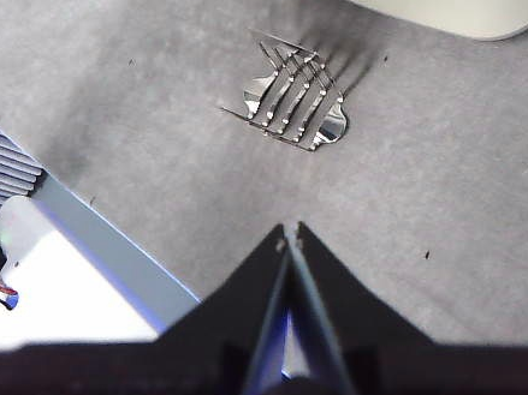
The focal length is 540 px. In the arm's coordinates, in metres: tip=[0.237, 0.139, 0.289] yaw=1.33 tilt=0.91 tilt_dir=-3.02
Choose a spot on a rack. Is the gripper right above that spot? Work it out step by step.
Rack: pixel (292, 97)
Going straight down, the gripper lands at: (469, 357)
Offset right in the image ≈ -0.122 m
Offset up in the image ≈ 0.215 m
Image right, in the arm's axes = (cos(yaw), sin(yaw)) = (cos(1.33), sin(1.33)) = (0.238, 0.971)
Image up, in the arm's axes = (-sin(yaw), cos(yaw)) = (-0.971, 0.238)
Move = offset right × image right + offset up × image up = -0.122 × (0.238, 0.971) + 0.215 × (-0.971, 0.238) = (-0.238, -0.067) m
Target = tip + move = (0.237, 0.139) + (-0.238, -0.067) = (-0.001, 0.072) m
Distance to move = √((-0.238)² + (-0.067)²) = 0.247 m
Lined up (within 0.02 m)? 0.247 ≥ 0.02, so no
